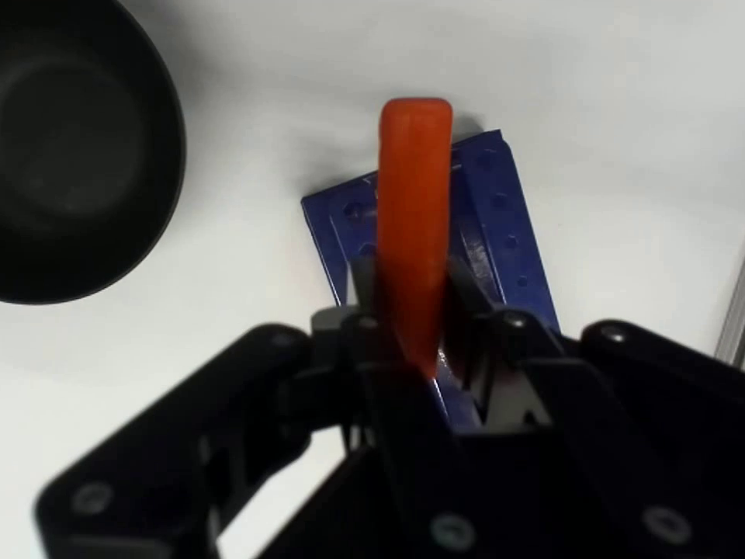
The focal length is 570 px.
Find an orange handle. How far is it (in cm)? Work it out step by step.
Location: (417, 119)
Edge pixels: (377, 236), (447, 238)
Size in pixels = √((447 - 377)² + (238 - 236)²) = 70 px
Real size ≈ 1.8 cm
Distance = focal length · real size / size in pixels = 570 · 1.8 / 70 = 14.7 cm
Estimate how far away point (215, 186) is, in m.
0.39
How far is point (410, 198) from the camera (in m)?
0.14
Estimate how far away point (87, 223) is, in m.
0.39
